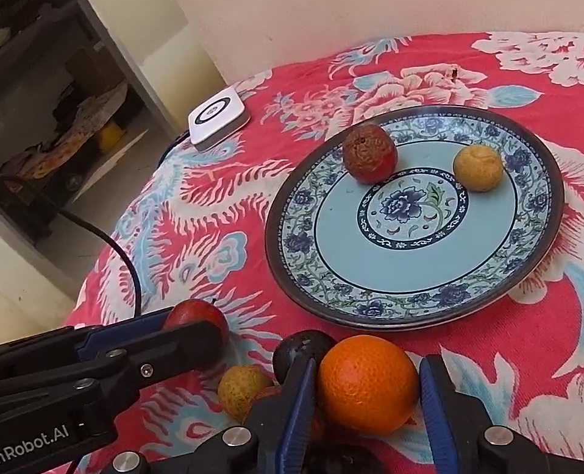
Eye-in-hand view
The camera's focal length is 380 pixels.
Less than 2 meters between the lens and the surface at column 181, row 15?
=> Yep
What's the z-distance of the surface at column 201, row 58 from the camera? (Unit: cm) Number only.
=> 148.3
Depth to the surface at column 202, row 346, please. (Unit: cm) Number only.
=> 15.0
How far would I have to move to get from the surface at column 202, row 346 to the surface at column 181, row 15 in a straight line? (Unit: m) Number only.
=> 1.633
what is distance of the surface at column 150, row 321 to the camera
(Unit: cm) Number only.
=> 17.3
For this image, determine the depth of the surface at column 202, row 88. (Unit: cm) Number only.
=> 151.3
